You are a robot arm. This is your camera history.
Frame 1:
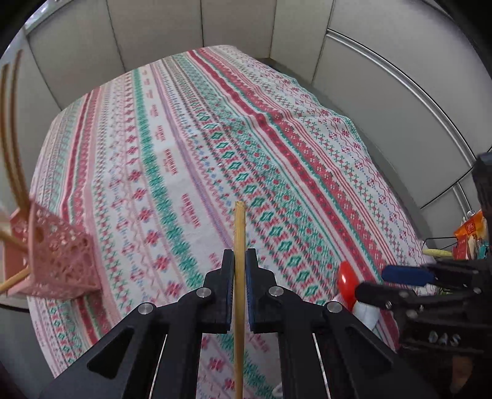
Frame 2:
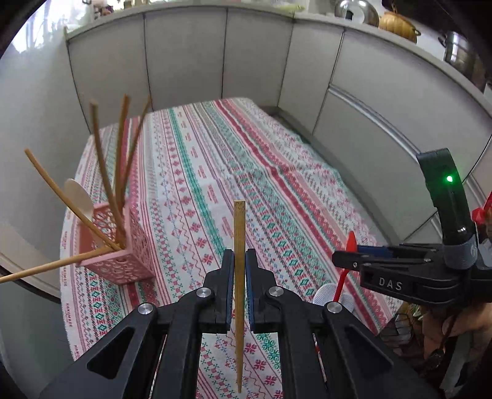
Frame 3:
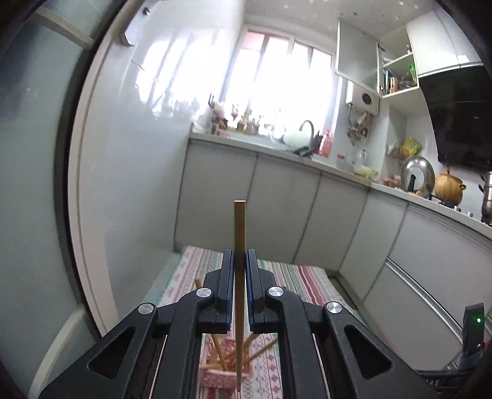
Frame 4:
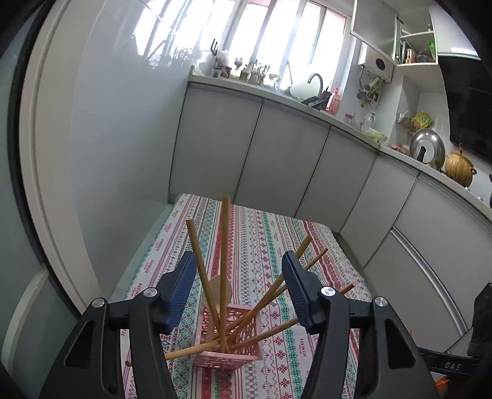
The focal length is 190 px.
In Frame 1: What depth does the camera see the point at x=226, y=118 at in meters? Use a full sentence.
In camera coordinates, the point at x=226, y=118 has a depth of 0.261 meters.
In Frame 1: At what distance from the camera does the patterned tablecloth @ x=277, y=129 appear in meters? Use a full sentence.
From the lens, the patterned tablecloth @ x=277, y=129 is about 0.246 meters away.
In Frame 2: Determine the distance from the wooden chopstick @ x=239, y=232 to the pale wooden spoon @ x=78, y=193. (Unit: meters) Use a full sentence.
The 3D distance between the wooden chopstick @ x=239, y=232 and the pale wooden spoon @ x=78, y=193 comes to 0.189 meters.
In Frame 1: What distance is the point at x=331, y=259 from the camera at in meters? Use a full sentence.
Seen from the camera, the point at x=331, y=259 lies at a depth of 0.179 meters.
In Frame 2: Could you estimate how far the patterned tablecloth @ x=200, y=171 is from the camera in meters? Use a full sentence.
Measured from the camera, the patterned tablecloth @ x=200, y=171 is 0.380 meters away.
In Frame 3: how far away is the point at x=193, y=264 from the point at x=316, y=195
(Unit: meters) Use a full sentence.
The real-world distance between the point at x=316, y=195 and the point at x=193, y=264 is approximately 0.836 meters.
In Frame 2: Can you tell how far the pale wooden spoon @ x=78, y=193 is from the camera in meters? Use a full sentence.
The pale wooden spoon @ x=78, y=193 appears at a camera distance of 0.154 meters.
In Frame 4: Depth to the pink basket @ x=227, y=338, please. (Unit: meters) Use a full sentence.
Measured from the camera, the pink basket @ x=227, y=338 is 0.208 meters away.
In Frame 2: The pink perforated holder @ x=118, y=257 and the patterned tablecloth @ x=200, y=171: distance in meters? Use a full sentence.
The distance from the pink perforated holder @ x=118, y=257 to the patterned tablecloth @ x=200, y=171 is 0.256 meters.
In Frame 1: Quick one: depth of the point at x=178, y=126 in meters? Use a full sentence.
The point at x=178, y=126 is at a depth of 0.252 meters.
